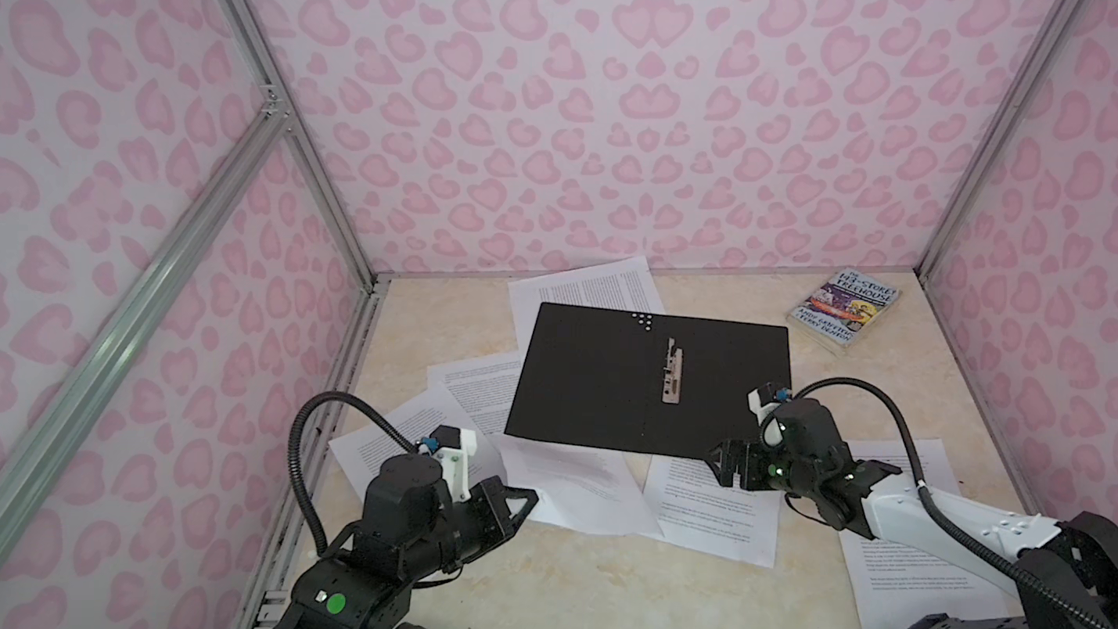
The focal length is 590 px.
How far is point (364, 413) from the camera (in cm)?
62.9
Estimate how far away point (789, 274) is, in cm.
124.8
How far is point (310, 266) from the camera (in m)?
1.08
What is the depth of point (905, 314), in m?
1.16
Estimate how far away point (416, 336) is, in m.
1.14
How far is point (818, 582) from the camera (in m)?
0.84
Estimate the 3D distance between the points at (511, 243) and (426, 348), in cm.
27.2
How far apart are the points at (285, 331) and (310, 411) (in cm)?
53.1
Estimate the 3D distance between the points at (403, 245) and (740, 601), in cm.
91.6
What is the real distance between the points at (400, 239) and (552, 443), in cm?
55.2
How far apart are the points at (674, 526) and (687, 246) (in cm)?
58.1
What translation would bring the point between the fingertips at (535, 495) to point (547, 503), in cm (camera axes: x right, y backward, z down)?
1.4, -0.2, 1.0
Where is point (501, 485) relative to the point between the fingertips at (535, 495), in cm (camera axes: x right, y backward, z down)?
-2.7, 7.7, -3.3
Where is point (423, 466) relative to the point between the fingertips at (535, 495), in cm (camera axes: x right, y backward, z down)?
-8.4, 16.1, -7.5
